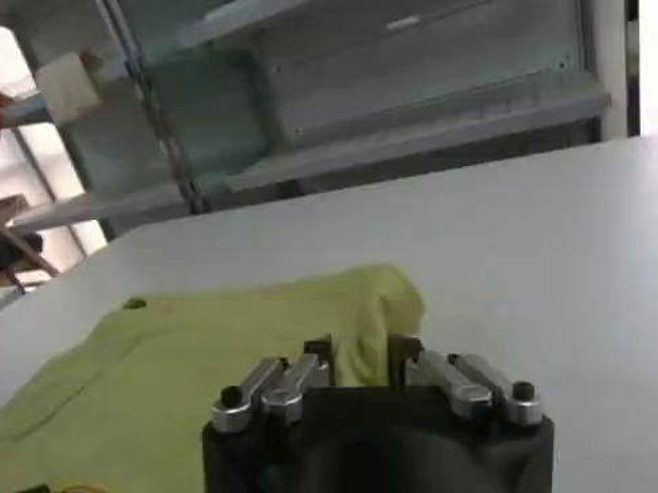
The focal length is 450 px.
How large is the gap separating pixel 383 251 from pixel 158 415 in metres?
0.20

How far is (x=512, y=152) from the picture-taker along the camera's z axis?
3.902 feet

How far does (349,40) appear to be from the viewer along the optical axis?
49.57 inches

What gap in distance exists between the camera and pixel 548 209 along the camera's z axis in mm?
332

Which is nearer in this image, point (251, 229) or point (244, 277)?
point (244, 277)

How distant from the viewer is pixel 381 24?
120.9cm

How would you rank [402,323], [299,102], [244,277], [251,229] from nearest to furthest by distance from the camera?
[402,323] → [244,277] → [251,229] → [299,102]

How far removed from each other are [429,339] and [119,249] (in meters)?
0.53

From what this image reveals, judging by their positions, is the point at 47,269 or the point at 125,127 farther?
the point at 47,269

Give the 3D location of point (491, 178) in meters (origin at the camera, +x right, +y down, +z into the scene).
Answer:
(0.158, -0.066, 0.425)

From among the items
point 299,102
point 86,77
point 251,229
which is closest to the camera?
point 251,229

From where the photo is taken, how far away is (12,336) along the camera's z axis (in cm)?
45.7

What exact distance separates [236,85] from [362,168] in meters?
0.44

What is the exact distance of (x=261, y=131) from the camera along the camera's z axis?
1398 millimetres

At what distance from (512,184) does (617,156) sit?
9.2cm

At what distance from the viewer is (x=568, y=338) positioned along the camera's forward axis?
207 millimetres

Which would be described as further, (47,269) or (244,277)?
(47,269)

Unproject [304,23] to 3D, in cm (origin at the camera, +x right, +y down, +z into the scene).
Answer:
(-6.8, -63.8, 128.5)

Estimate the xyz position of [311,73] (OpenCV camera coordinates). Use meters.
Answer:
(-0.051, -0.518, 1.341)

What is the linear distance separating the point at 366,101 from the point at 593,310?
1.19 meters

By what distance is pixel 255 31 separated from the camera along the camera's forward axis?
1.33 meters

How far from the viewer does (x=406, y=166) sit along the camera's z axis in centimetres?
130.8

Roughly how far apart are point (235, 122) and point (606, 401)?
4.089 ft
